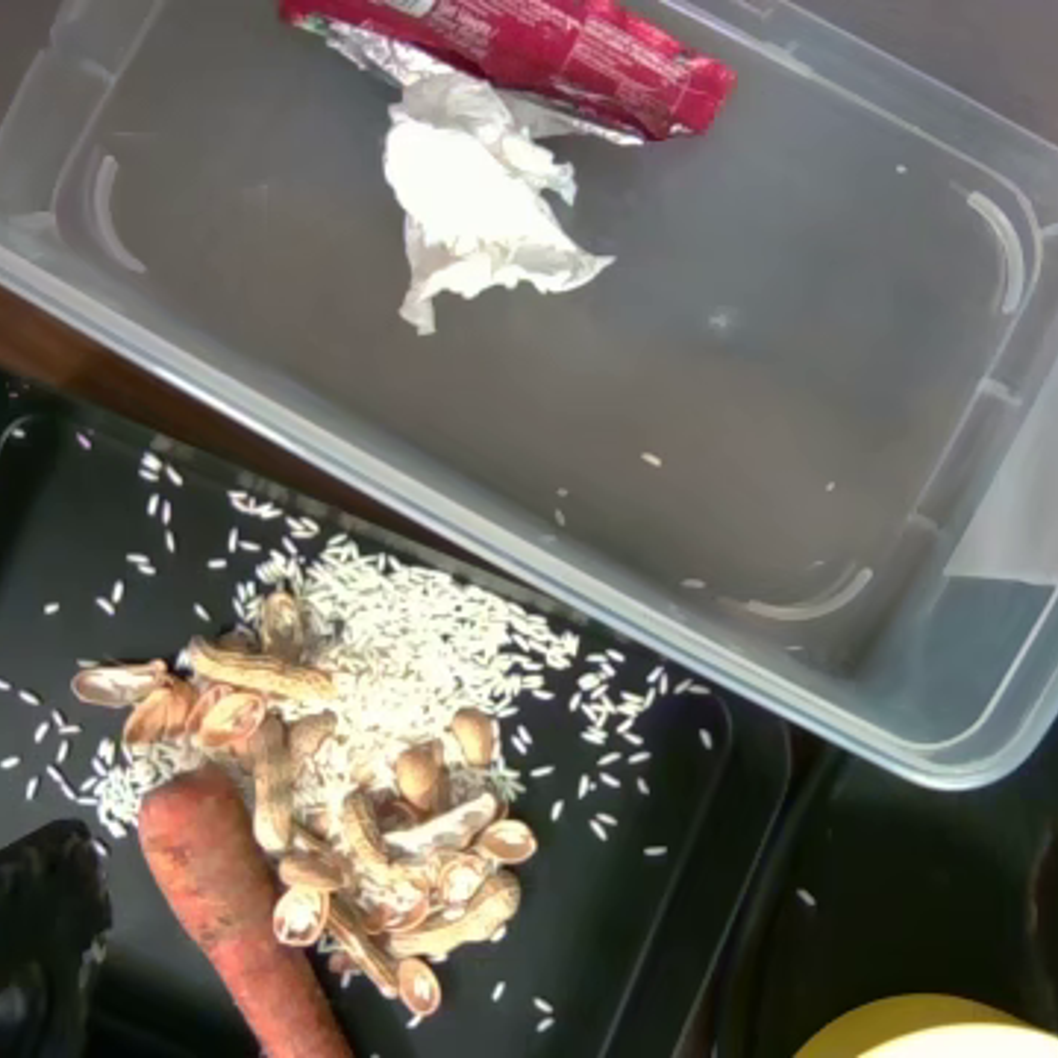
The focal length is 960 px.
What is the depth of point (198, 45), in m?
0.31
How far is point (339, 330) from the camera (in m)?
0.30
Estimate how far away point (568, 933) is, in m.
0.29
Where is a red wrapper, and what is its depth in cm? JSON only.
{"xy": [568, 48], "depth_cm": 29.5}
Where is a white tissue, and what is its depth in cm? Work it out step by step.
Position in the image: (471, 171)
Endpoints: (440, 74), (506, 285)
Apparent size = √((506 − 440)² + (285 − 74)²) = 221 px
Real size ≈ 6.1 cm
Depth = focal length × real size ÷ apparent size = 960 × 6.1 ÷ 221 = 26.5 cm
